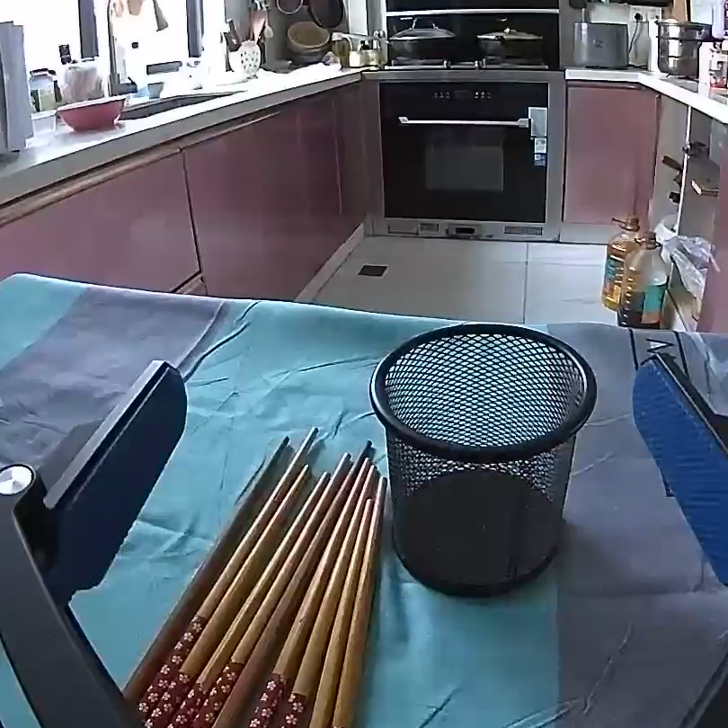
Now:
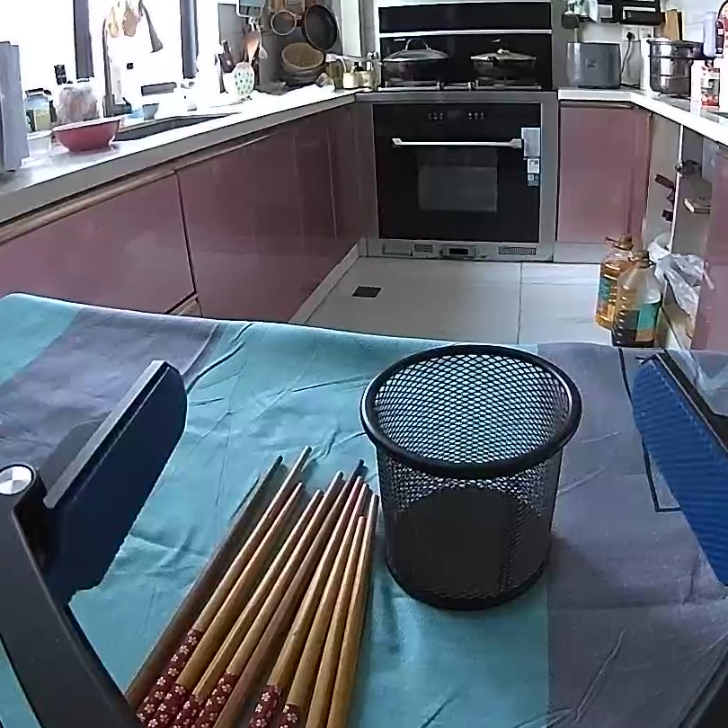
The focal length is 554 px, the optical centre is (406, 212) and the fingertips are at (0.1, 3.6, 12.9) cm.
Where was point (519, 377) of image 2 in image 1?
[531, 357]
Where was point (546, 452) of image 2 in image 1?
[560, 435]
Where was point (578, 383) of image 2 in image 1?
[592, 364]
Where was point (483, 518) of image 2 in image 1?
[494, 502]
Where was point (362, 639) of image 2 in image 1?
[369, 627]
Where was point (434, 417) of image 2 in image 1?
[444, 398]
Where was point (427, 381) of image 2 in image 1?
[438, 361]
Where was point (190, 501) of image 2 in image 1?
[195, 484]
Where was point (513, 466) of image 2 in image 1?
[526, 449]
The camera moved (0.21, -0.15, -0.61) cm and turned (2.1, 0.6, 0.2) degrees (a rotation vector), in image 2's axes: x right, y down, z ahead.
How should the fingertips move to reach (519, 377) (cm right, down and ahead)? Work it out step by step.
In image 1: (531, 357)
Lens distortion: small
Without the rotation = (531, 357) rotated by (-2.1, -0.6, -0.2) degrees = (527, 378)
Parallax in x = 527 − 519 = 8 px, too small to triangulate
Depth by eye ≈ 23.7 cm
Right of the camera ≈ 5.0 cm
Down from the camera ≈ 7.4 cm
Offset = (right, down, depth) − fingertips = (5.0, 7.4, 23.7) − (0.1, 3.6, 12.9) = (4.9, 3.8, 10.8) cm
Is that point where the fingertips would close? no
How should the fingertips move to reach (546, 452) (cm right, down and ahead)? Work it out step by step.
In image 1: (560, 435)
Lens distortion: too large to triangulate
Depth by eye ≈ 17.5 cm
Right of the camera ≈ 4.8 cm
Down from the camera ≈ 8.3 cm
Offset = (right, down, depth) − fingertips = (4.8, 8.3, 17.5) − (0.1, 3.6, 12.9) = (4.7, 4.7, 4.6) cm
Is that point where the fingertips would close? no
